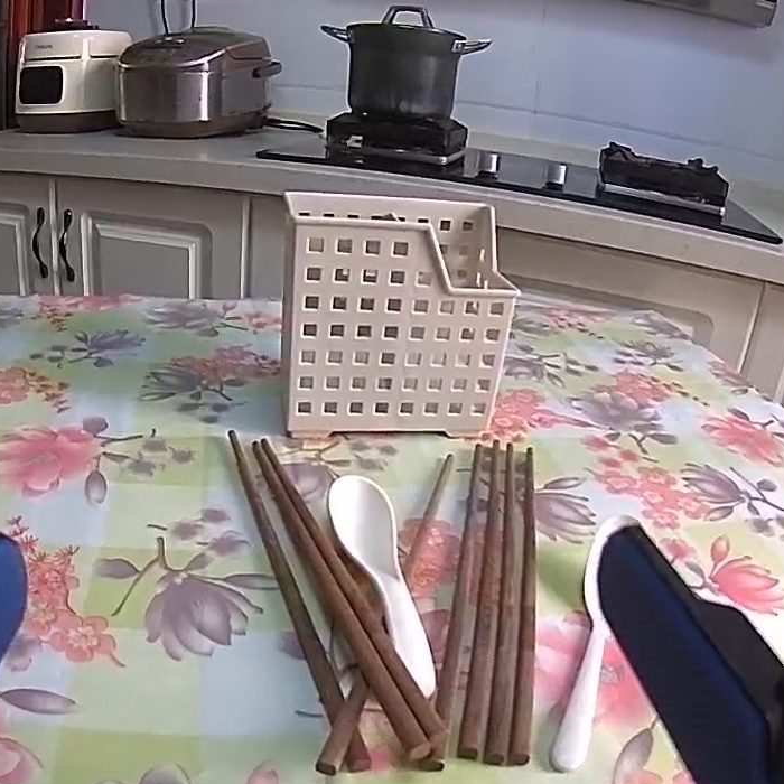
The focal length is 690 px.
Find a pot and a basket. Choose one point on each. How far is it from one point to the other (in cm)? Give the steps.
Pot: pixel (400, 68), depth: about 106.8 cm
Basket: pixel (400, 306), depth: about 42.4 cm
Difference in the image plane: about 43.8 cm
Depth difference = 106.8 - 42.4 = 64.4 cm
Total distance = sqrt(difference in the image plane^2 + depth difference^2) = sqrt(43.8^2 + 64.4^2) = 77.9 cm
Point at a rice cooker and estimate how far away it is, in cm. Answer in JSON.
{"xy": [64, 63], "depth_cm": 128.6}
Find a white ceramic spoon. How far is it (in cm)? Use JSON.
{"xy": [362, 513], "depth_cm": 37.0}
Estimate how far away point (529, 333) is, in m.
0.671
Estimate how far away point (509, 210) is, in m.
0.860
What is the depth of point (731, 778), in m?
0.062
